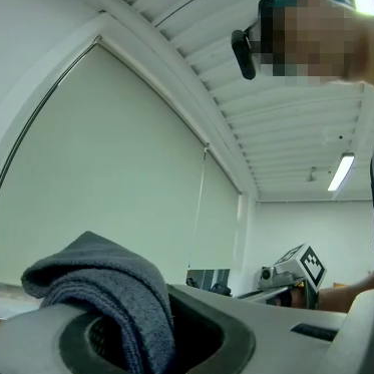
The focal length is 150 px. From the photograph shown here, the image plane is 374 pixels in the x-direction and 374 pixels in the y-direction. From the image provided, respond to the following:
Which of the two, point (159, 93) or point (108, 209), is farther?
point (159, 93)

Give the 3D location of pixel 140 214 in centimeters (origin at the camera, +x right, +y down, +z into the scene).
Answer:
(-35.2, 21.5, 111.5)

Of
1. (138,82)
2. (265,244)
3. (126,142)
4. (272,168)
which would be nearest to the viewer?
(126,142)

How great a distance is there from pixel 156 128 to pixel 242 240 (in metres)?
2.833

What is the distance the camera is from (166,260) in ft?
4.218

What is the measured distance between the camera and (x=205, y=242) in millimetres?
1966

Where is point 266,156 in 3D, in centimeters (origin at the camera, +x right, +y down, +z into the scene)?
(146.8, -56.9, 278.6)

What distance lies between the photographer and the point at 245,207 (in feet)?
11.251

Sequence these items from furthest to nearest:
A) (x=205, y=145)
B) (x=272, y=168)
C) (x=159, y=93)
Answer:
(x=272, y=168), (x=205, y=145), (x=159, y=93)

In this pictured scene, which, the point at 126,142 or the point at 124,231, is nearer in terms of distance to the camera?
the point at 124,231

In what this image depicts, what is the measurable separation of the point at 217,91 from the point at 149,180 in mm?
1465

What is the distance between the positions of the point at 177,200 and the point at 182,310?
4.794 ft

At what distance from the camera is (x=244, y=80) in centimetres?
161.4

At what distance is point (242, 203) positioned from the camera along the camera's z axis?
3.475 meters

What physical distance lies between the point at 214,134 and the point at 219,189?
86.4 cm

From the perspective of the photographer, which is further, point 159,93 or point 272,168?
point 272,168

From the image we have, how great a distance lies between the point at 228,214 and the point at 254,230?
1489mm

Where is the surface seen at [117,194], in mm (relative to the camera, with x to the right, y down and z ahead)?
(-477, 47, 961)

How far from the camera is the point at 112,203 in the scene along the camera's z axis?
918mm

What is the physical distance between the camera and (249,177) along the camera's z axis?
3.334m

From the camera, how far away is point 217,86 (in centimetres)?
175.0

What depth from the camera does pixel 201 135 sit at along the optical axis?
205.7 cm

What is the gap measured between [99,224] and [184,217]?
36.99 inches
